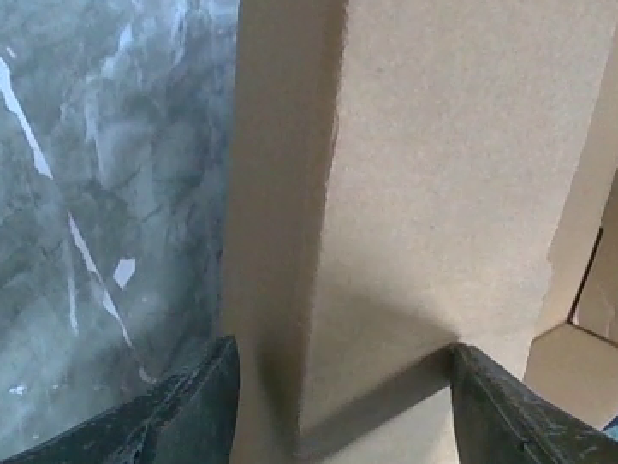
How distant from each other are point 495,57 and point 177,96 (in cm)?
11.8

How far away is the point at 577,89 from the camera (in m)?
0.13

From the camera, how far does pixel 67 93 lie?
7.05 inches

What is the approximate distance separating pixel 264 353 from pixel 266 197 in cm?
3.3

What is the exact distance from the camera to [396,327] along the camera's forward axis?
132mm

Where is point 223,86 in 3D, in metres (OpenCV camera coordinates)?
(-0.028, -0.048, 0.229)

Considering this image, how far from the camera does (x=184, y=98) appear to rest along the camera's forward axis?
214mm

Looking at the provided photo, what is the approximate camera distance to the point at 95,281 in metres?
0.18

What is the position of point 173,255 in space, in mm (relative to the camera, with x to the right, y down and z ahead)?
(-41, 8, 208)

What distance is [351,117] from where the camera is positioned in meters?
0.11

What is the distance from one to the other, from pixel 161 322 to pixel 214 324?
0.02 m

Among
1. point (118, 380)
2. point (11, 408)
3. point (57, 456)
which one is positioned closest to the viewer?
point (57, 456)

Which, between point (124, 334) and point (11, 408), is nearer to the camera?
point (11, 408)

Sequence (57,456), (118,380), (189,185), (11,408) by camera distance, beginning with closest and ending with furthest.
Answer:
(57,456)
(11,408)
(118,380)
(189,185)

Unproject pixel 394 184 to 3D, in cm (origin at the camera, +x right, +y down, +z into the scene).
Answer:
(1.5, -0.8, 12.0)

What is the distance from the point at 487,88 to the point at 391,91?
0.02 m

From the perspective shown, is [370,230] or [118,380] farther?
[118,380]

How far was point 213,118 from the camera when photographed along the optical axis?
225 millimetres

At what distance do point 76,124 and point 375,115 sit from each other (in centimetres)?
9.9

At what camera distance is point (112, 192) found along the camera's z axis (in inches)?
7.48

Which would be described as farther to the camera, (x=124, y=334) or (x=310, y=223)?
(x=124, y=334)

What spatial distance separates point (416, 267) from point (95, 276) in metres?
0.10

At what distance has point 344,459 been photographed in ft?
0.46
